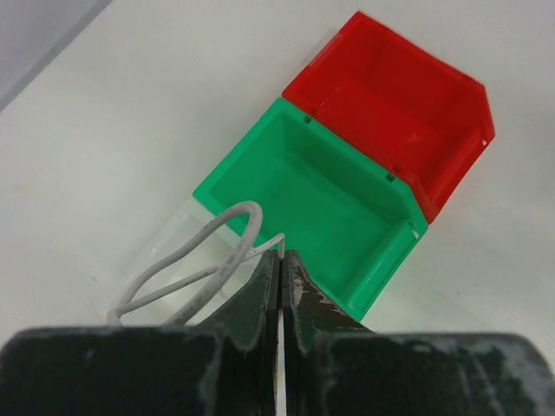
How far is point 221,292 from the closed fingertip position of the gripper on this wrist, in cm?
24.1

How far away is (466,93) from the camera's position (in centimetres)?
34.1

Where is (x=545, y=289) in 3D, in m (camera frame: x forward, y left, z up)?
(0.357, -0.263, -0.080)

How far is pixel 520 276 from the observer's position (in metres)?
0.36

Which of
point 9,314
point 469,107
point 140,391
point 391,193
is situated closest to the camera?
point 140,391

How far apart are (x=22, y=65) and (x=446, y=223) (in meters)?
0.52

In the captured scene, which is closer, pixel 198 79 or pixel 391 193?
pixel 391 193

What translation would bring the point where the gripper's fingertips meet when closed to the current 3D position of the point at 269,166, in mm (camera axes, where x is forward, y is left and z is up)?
(245, 10, 62)

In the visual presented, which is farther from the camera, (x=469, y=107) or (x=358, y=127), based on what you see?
(x=358, y=127)

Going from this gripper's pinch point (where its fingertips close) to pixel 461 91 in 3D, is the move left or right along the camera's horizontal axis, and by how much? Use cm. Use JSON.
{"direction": "right", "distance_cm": 16.9}

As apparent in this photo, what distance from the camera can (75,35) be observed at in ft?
1.54

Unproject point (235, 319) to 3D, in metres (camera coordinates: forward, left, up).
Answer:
(0.080, 0.009, -0.024)

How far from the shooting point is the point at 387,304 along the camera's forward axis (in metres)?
0.36

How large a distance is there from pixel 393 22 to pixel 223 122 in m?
0.24

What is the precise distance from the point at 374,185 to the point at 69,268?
1.043 ft

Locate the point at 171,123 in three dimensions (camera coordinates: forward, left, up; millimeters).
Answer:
(427, 120, 96)

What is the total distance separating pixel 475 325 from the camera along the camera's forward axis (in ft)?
1.16

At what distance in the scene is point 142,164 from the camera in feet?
1.37

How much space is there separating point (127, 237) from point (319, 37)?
0.32m

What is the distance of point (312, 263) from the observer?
0.38 metres

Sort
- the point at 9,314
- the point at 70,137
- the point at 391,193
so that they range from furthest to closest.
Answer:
the point at 70,137, the point at 9,314, the point at 391,193

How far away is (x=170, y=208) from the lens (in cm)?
40.2

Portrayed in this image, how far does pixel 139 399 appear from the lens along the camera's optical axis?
30mm

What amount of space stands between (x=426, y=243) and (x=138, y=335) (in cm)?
38.0

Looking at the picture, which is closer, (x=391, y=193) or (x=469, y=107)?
(x=391, y=193)

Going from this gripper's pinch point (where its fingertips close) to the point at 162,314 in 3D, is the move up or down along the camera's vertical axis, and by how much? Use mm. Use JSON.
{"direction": "down", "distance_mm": 86}

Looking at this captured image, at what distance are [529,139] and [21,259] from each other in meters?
0.56
